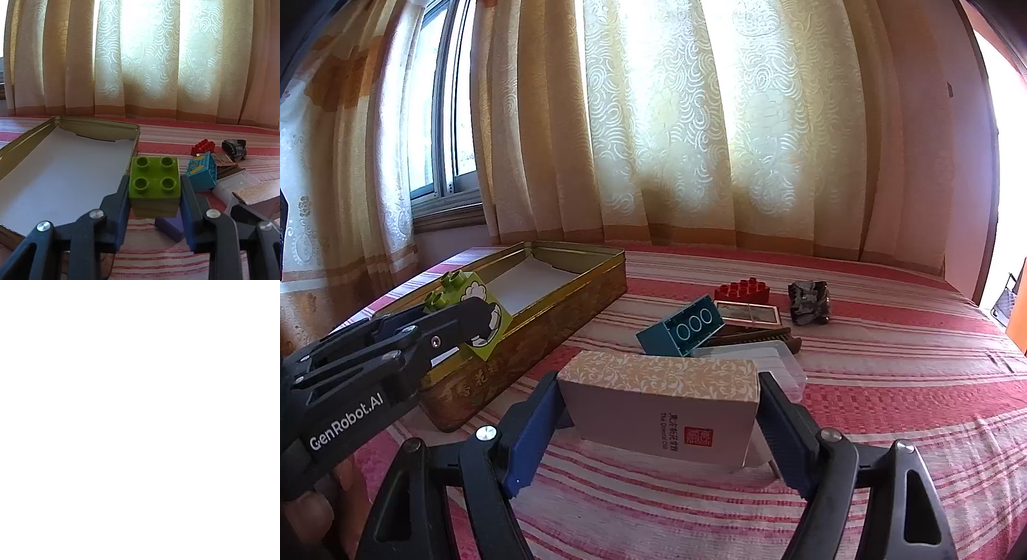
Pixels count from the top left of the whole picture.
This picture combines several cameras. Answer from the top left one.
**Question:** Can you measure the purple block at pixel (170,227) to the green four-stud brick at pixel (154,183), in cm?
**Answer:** About 10.0cm

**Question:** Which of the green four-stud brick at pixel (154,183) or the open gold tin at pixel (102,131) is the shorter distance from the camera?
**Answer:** The green four-stud brick

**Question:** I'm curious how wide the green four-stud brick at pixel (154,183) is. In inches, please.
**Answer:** About 1.2in

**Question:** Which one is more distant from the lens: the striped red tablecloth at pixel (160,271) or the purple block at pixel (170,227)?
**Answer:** The purple block

